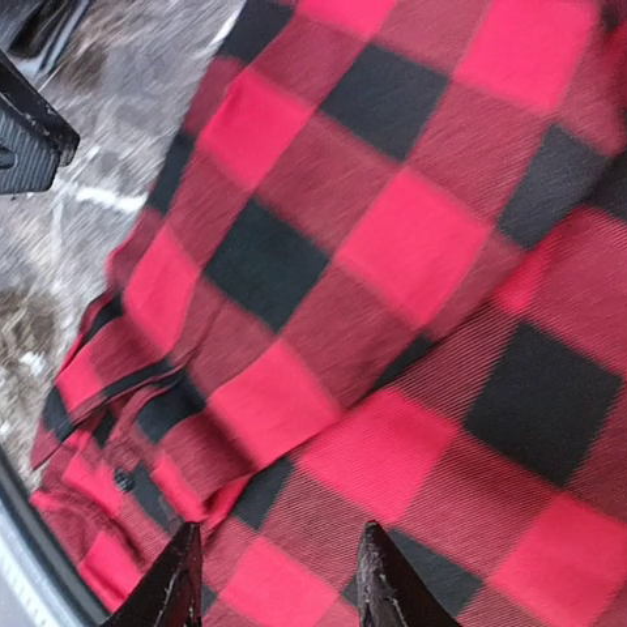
What's the straight-line gap from fingertip to the flannel? I need it in centimetres. Number only.
=> 8.3
Quick one: fingertip distance to the dark button? I need it in centimetres. Number only.
=> 13.1
